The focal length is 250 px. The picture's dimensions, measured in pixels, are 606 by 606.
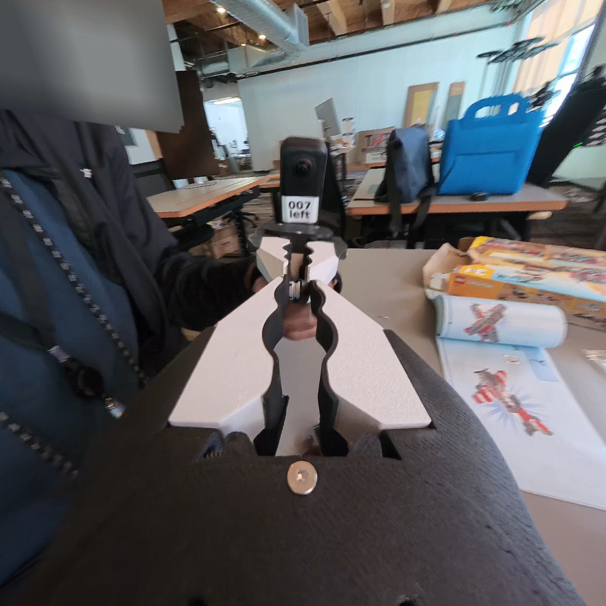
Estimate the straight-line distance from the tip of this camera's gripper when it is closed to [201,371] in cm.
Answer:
8.9

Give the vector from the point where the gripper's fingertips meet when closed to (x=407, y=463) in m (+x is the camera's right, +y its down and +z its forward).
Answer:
(0.025, 0.050, -0.096)

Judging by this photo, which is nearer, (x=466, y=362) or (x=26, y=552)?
(x=26, y=552)

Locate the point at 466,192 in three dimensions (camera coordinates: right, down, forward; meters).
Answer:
(0.671, -0.453, 1.041)

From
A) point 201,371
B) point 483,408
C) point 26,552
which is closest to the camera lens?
point 201,371

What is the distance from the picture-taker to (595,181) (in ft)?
8.484

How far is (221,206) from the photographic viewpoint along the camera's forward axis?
1.777m

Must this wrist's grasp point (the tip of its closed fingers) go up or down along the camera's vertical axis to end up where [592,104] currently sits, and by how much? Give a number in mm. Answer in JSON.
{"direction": "up", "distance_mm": 741}

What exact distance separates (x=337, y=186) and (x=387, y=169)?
441mm

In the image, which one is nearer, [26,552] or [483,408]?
[26,552]

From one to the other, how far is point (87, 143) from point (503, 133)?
3.967ft

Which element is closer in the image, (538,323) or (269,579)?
(269,579)

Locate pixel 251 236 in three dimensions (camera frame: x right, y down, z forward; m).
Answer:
(-0.048, -0.062, 0.238)

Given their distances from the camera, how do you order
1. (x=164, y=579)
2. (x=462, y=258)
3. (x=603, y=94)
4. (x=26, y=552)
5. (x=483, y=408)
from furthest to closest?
(x=603, y=94)
(x=462, y=258)
(x=483, y=408)
(x=26, y=552)
(x=164, y=579)

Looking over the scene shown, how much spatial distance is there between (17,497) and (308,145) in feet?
1.239

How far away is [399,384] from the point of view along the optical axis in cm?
7.5

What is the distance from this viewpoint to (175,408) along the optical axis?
67 mm

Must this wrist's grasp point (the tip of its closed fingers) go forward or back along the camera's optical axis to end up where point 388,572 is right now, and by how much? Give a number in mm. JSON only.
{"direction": "back", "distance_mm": 113}

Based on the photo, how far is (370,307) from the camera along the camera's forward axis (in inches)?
18.04

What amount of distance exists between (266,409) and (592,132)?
9.625 feet

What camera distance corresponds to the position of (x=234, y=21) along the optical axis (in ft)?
15.161

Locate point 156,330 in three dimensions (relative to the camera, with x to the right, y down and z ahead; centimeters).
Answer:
(-21.5, 4.1, 37.1)

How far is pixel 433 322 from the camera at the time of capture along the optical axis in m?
0.409

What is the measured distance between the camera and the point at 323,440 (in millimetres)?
248

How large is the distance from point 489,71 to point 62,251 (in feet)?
24.320

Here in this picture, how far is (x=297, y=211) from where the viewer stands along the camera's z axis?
11.00 inches

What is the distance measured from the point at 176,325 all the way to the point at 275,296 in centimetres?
36.0
